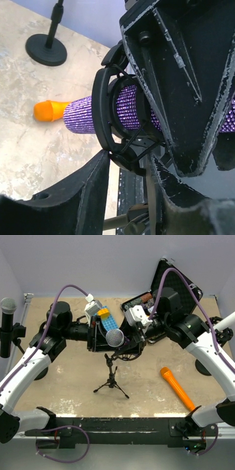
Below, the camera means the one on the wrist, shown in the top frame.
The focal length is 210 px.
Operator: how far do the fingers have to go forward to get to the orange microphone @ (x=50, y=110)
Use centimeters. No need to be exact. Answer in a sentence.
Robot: Moving straight along its axis, the tool tip reaches the level of the orange microphone @ (x=50, y=110) after 24 cm.
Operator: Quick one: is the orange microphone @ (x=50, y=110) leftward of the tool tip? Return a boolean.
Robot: True
